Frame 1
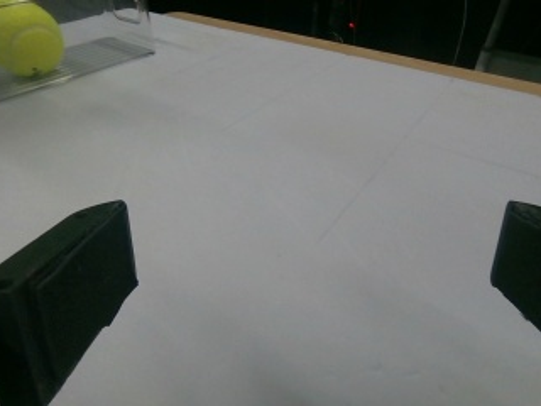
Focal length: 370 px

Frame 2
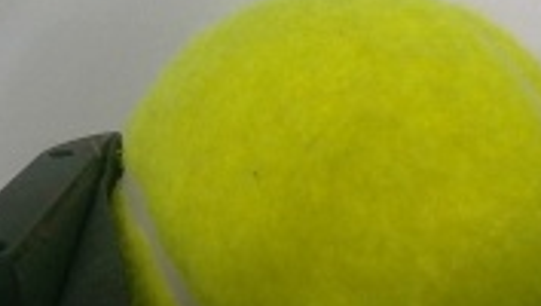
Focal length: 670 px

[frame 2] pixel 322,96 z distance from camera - 0.062 m
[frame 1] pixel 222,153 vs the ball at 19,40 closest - pixel 222,153
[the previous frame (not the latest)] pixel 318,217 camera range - 0.205 m
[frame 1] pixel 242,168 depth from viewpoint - 0.242 m
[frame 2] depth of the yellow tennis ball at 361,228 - 0.058 m
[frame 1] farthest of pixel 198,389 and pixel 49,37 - pixel 49,37
